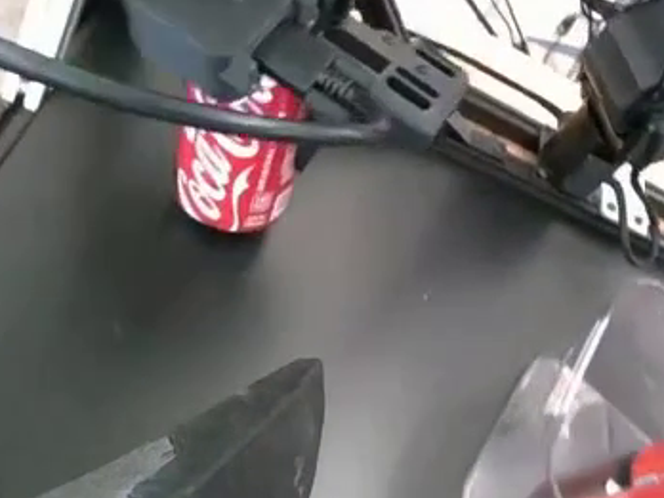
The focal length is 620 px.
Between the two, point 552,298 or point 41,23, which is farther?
point 552,298

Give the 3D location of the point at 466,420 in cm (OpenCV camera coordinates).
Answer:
(8.6, 11.0, 38.6)

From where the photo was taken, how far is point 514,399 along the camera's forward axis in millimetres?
405

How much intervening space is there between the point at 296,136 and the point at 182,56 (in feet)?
0.151

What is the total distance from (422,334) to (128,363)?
0.177m

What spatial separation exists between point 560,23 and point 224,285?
7.295 ft

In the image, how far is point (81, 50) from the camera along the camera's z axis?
42.6cm

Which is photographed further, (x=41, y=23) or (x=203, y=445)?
(x=41, y=23)

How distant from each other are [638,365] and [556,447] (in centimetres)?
11.8

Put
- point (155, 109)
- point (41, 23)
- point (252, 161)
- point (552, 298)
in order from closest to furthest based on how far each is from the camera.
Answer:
1. point (155, 109)
2. point (252, 161)
3. point (41, 23)
4. point (552, 298)

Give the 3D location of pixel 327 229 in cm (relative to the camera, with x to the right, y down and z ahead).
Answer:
(-0.1, -1.2, 42.4)

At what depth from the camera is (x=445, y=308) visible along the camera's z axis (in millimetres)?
425

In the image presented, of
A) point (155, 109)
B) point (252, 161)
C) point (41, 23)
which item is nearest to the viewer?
point (155, 109)

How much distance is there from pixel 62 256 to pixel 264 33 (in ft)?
0.630

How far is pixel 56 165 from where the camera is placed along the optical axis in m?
0.382

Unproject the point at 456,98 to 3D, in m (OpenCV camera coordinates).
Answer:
(0.056, -0.067, 0.275)

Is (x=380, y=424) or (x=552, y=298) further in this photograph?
(x=552, y=298)

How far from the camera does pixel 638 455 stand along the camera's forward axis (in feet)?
1.277

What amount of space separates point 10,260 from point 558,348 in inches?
13.75

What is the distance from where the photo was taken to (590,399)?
425mm

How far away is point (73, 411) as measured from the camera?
32.1 centimetres

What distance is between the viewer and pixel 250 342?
1.205 ft

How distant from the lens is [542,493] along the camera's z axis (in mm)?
376
